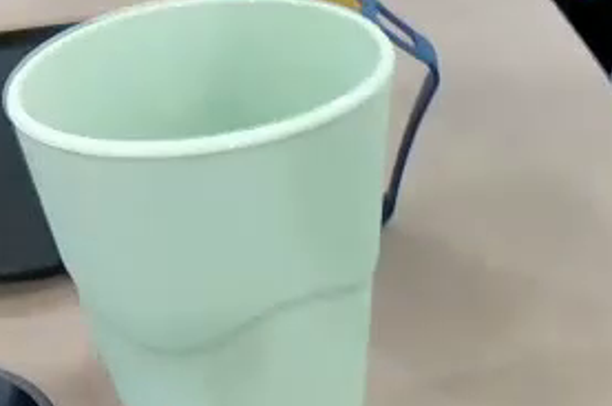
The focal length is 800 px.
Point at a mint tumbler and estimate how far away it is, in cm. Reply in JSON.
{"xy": [210, 272], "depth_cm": 15.8}
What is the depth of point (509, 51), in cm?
57.1
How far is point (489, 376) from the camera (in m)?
0.31
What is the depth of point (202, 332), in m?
0.17
